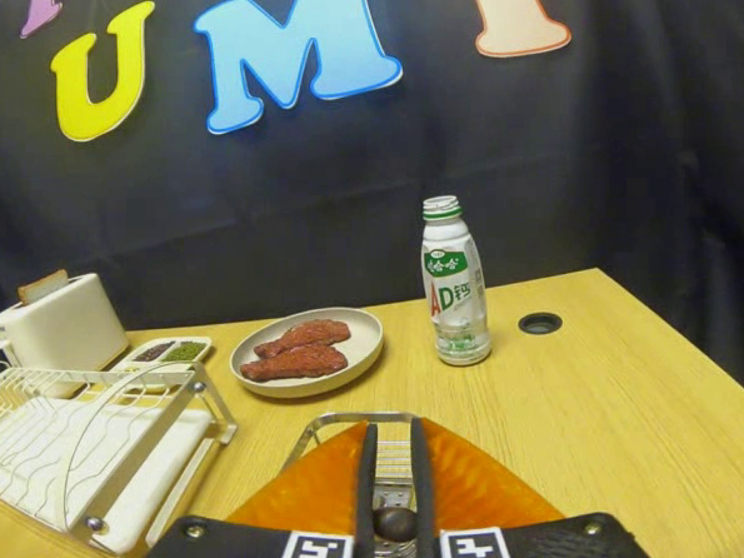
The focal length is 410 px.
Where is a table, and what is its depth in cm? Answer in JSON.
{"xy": [662, 449], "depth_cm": 23.2}
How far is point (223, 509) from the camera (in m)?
0.247
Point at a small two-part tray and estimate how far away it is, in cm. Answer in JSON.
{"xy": [169, 348], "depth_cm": 57.9}
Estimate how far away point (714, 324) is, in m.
0.591
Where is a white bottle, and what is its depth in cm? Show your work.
Location: (454, 284)
Endpoints: (423, 285), (483, 275)
Apparent size = sqrt((483 - 423)**2 + (285 - 275)**2) = 61 px
Physical size ~ 6.1 cm
Depth = focal length * physical size / apparent size = 410 * 6.1 / 61 = 41.0 cm
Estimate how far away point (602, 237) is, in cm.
63.0
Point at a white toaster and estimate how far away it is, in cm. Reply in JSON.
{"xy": [59, 325], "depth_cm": 45.5}
